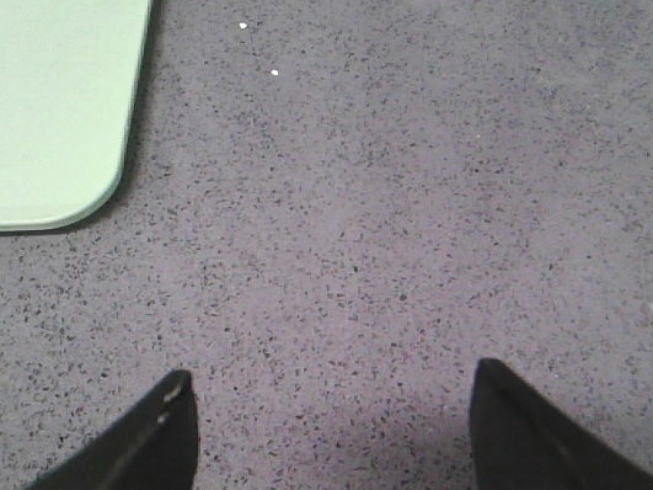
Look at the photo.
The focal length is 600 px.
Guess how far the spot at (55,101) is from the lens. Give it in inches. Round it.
It's about 14in away.
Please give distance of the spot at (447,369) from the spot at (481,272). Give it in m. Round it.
About 0.05m.
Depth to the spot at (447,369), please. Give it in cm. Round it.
Approximately 26cm.
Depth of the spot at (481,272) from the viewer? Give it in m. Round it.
The spot at (481,272) sits about 0.29m away.
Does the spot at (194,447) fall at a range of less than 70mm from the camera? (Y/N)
N
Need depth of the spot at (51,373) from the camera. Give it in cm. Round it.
27cm from the camera.
